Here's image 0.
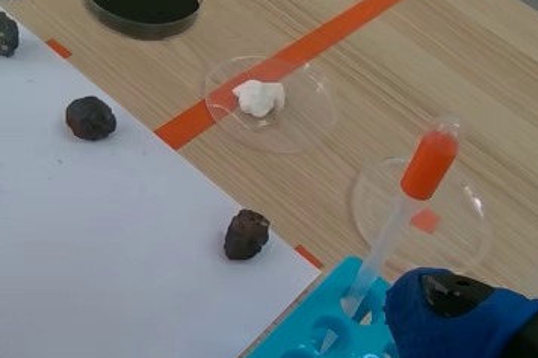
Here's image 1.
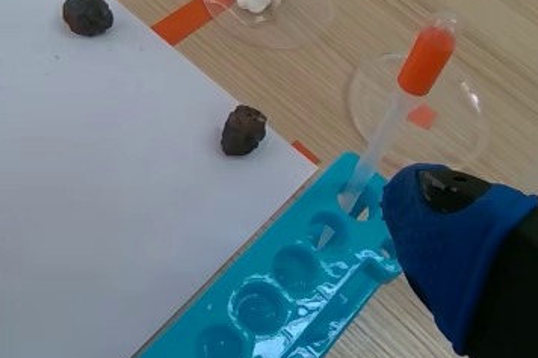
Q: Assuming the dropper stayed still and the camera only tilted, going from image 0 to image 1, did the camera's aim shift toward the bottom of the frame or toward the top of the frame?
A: Toward the bottom of the frame
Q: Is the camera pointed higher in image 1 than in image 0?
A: No
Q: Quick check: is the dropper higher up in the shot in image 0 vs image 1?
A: No
